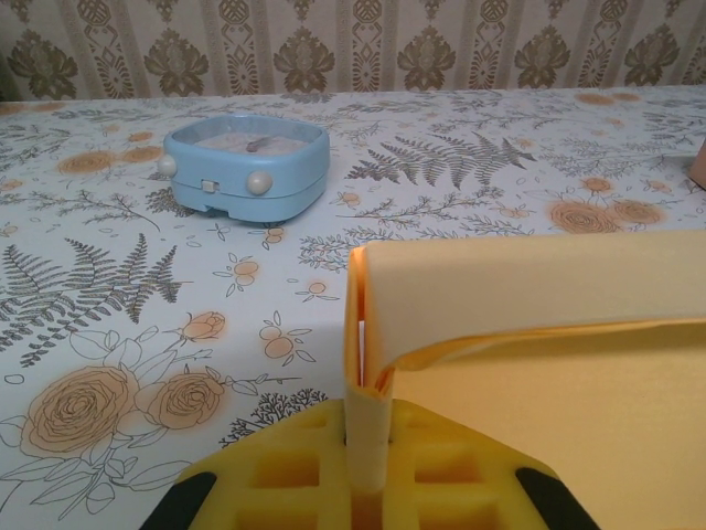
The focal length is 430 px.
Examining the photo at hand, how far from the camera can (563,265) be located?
3.01 inches

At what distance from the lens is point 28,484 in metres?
0.145

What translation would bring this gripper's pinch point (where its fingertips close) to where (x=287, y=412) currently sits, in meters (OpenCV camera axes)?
(-0.029, 0.023, 0.074)

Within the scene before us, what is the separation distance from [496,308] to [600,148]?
37.0 cm

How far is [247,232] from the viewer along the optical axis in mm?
263

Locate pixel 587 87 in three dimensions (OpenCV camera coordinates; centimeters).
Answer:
(29.2, -22.5, 53.9)

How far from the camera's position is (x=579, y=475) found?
120mm

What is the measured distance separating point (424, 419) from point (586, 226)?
0.240 m

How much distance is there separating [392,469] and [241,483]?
22mm

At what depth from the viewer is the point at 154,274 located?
23.2 centimetres

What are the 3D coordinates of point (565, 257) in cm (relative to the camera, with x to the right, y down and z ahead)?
(3.8, -0.1, 7.9)

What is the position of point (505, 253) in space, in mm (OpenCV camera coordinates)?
(28, -2, 81)

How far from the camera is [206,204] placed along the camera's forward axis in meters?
0.254

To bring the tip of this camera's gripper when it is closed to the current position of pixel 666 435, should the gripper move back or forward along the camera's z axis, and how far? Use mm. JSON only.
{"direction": "forward", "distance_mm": 22}

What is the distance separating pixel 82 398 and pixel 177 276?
7.7cm

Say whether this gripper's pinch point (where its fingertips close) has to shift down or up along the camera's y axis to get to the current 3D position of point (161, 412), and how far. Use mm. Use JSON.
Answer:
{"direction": "down", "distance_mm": 23}

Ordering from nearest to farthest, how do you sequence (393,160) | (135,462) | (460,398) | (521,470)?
(521,470), (460,398), (135,462), (393,160)

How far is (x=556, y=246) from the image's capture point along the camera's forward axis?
0.270ft

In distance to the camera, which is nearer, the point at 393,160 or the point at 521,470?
the point at 521,470

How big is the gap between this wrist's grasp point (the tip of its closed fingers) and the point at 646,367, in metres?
0.072

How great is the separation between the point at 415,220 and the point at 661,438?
0.183 meters

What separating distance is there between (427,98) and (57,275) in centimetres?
37.8

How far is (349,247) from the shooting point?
0.825 feet

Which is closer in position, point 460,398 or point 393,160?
point 460,398

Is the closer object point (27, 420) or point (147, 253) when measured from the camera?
point (27, 420)

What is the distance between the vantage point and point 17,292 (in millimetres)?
220

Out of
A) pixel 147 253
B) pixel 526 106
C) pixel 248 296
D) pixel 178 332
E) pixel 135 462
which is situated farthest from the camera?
pixel 526 106
